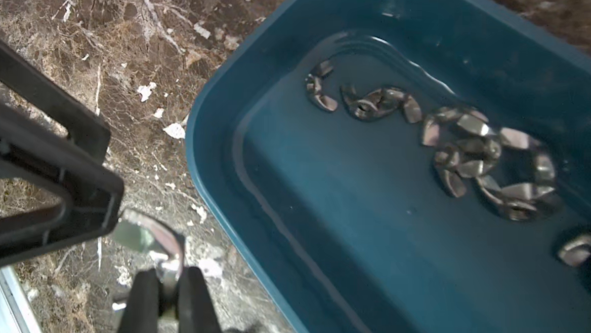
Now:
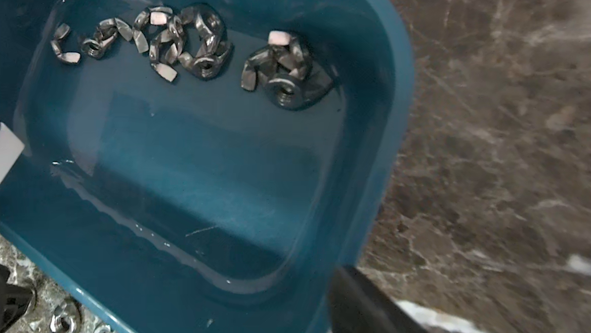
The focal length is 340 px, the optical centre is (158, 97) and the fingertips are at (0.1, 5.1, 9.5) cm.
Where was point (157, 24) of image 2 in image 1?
[469, 130]
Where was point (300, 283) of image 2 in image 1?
out of view
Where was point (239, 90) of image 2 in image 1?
[548, 254]
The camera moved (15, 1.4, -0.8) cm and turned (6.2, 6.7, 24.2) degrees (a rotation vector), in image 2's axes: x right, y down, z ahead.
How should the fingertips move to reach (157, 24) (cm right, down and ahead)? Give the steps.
In image 1: (469, 130)
Lens distortion: small
With the camera's turn undone = (469, 130) rotated by (-6.2, -6.7, -24.2) degrees = (398, 51)
Disparity in x = 398 − 157 = 241 px
Pixels from centre = 398 − 158 = 240 px
Depth = (focal length × move right − pixels from centre × move ahead) ÷ disparity = (340 × 15 − 240 × (-0.8)) ÷ 241 = (5100 − (-192)) ÷ 241 = 5292 ÷ 241 = 22.0 cm
Right of the camera ≈ -0.1 cm
Down from the camera ≈ -4.4 cm
Offset = (right, down, depth) − fingertips = (-0.1, -4.4, 22.0) − (0.1, 5.1, 9.5) = (-0.2, -9.5, 12.5) cm
Between the fingers? no
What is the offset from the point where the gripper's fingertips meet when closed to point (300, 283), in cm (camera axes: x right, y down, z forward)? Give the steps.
In image 1: out of view, so can't triangulate
Depth by eye ≈ 16.6 cm
Right of the camera ≈ 6.9 cm
Down from the camera ≈ 8.5 cm
Offset = (right, down, depth) − fingertips = (6.9, 8.5, 16.6) − (0.1, 5.1, 9.5) = (6.8, 3.4, 7.1) cm
Between the fingers? no
